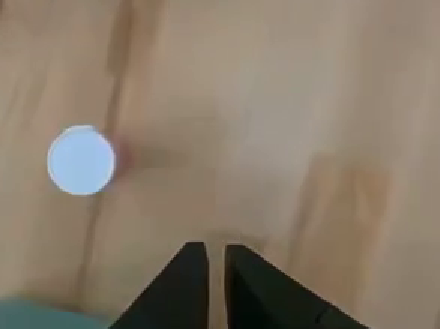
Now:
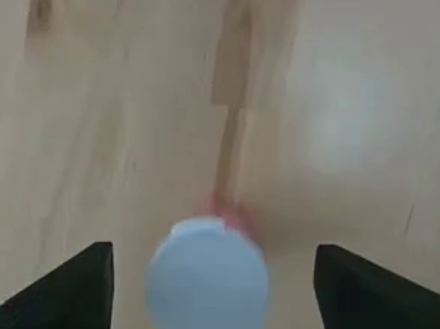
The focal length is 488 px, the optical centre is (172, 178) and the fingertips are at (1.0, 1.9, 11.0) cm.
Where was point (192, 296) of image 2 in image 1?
[72, 166]
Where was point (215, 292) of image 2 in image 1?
[85, 163]
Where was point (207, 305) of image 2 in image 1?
[81, 170]
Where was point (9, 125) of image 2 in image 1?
out of view
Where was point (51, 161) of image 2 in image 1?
out of view
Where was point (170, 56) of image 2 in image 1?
[80, 40]
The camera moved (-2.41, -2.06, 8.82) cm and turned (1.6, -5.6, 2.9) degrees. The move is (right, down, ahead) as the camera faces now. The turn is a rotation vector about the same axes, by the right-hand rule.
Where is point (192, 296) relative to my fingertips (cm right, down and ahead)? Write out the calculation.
Same point in image 1: (72, 166)
Lens distortion: small
Without the rotation = (72, 166) rotated by (-1.6, 5.6, -2.9) degrees = (121, 184)
Parallax in y = 184 - 296 = -112 px
Pixels from centre = 184 - 178 = 6 px
Depth = (focal length * move down - pixels from centre * move ahead) / parallax = (488 * (-2.06) - 6 * 8.82) / (-112) = (-1005.28 - 52.92) / (-112) = -1058.2 / (-112) = 9.4 cm
Right of the camera = (x - centre x) * depth / focal length = (192 - 172) * 9.4 / 488 = 0.4 cm
Down from the camera = (y - centre y) * depth / focal length = (296 - 178) * 9.4 / 488 = 2.3 cm
Offset = (right, down, depth) - fingertips = (0.4, 2.3, 9.4) - (1.0, 1.9, 11.0) = (-0.6, 0.4, -1.6) cm
Is that point where the fingertips would close? yes
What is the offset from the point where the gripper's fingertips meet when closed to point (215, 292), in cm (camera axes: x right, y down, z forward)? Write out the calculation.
Same point in image 1: (85, 163)
Lens distortion: small
Without the rotation = (85, 163) rotated by (-1.6, 5.6, -2.9) degrees = (133, 180)
Parallax in y = 180 - 292 = -112 px
Pixels from centre = 180 - 178 = 2 px
Depth = (focal length * move down - pixels from centre * move ahead) / parallax = (488 * (-2.06) - 2 * 8.82) / (-112) = (-1005.28 - 17.64) / (-112) = -1022.92 / (-112) = 9.1 cm
Right of the camera = (x - centre x) * depth / focal length = (215 - 172) * 9.1 / 488 = 0.8 cm
Down from the camera = (y - centre y) * depth / focal length = (292 - 178) * 9.1 / 488 = 2.1 cm
Offset = (right, down, depth) - fingertips = (0.8, 2.1, 9.1) - (1.0, 1.9, 11.0) = (-0.2, 0.2, -1.9) cm
Is that point where the fingertips would close? yes
